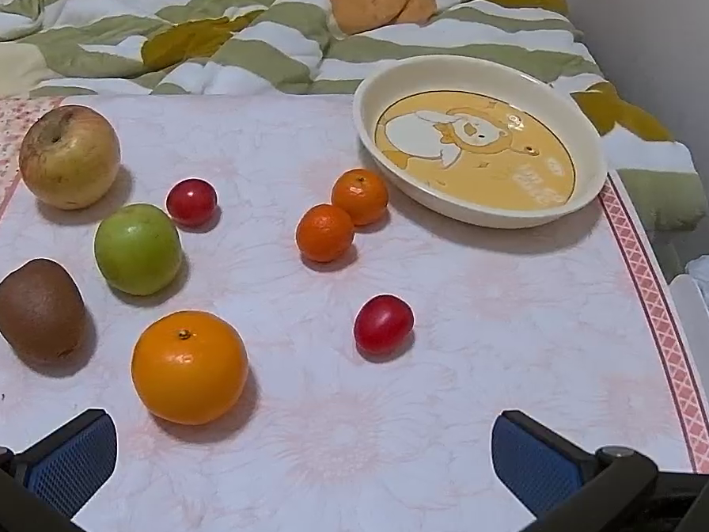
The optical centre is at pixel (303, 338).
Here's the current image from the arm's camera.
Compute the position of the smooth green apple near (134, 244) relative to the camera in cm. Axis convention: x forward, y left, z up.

(32.6, 9.3, 2.1)

